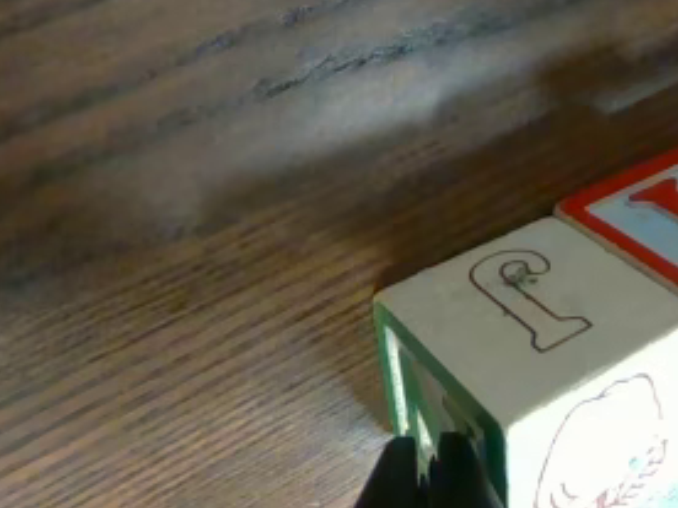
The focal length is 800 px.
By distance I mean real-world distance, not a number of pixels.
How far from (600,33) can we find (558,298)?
0.037 m

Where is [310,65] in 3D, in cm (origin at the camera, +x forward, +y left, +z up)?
(8.9, 0.3, 2.1)

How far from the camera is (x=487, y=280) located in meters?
0.106

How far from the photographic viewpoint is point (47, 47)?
7.7cm

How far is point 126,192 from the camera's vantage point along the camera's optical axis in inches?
3.43

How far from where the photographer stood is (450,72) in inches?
3.84

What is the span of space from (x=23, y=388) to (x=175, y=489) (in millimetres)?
27

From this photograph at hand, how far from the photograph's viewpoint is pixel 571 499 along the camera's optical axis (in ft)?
0.318

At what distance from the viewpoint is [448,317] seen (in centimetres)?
10.2

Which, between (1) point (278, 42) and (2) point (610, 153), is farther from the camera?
(2) point (610, 153)

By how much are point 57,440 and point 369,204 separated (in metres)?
0.046

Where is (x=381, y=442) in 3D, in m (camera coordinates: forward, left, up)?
(0.124, -0.007, -0.029)

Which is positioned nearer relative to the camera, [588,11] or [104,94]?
[104,94]

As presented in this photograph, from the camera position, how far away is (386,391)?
0.386 ft

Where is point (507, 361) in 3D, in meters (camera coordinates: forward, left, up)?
(0.093, -0.020, -0.013)

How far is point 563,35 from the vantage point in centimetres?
10.3

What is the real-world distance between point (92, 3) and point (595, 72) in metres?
0.067

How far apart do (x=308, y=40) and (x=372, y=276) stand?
0.112 ft

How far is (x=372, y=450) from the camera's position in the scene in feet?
0.405

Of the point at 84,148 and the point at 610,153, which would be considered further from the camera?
the point at 610,153
